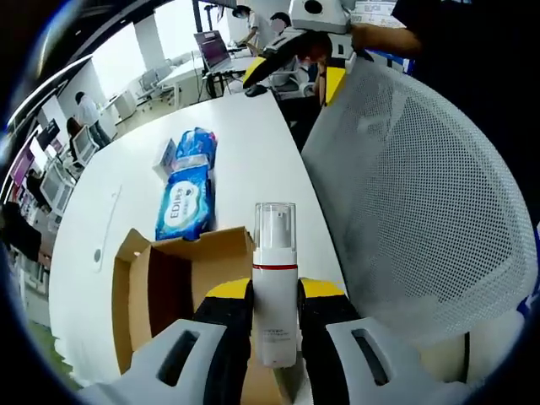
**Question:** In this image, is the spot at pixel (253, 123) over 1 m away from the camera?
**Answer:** no

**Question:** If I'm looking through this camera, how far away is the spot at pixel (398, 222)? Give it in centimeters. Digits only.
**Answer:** 20.2

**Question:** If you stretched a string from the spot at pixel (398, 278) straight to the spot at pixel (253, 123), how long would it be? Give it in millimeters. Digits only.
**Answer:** 541

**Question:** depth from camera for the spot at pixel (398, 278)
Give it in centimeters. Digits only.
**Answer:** 18.6

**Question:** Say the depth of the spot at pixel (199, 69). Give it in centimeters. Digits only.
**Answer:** 149.1

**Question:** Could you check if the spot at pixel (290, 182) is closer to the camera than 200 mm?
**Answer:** no

